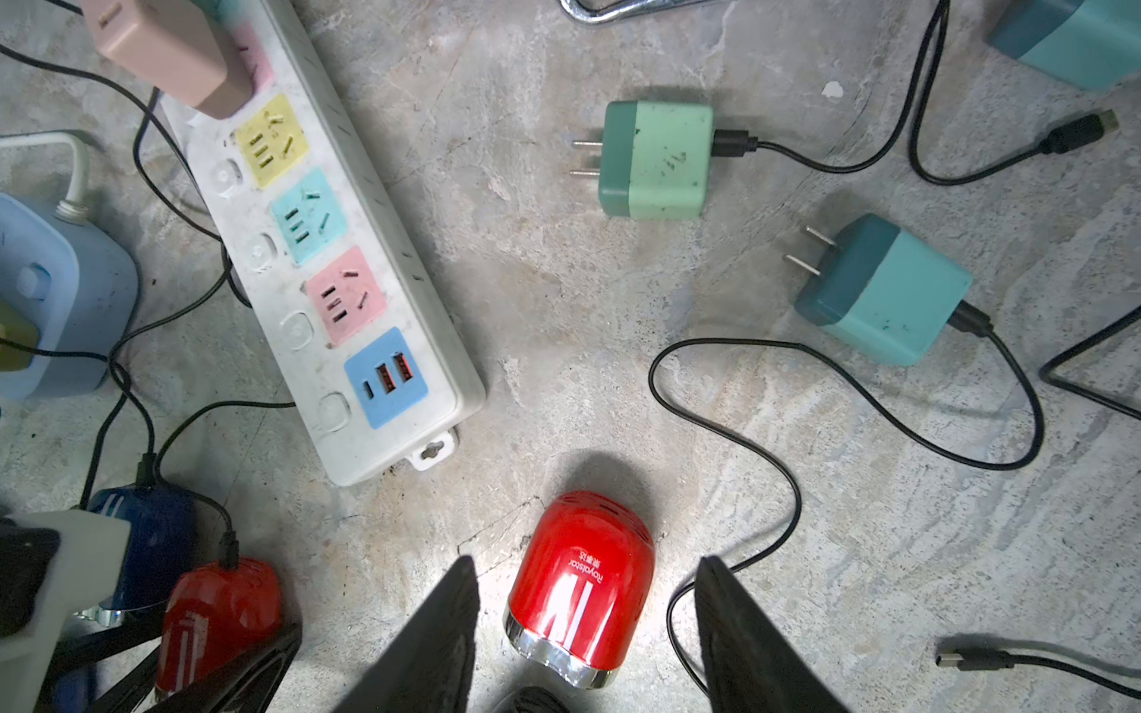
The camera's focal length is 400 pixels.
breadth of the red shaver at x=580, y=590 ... 5.5 centimetres
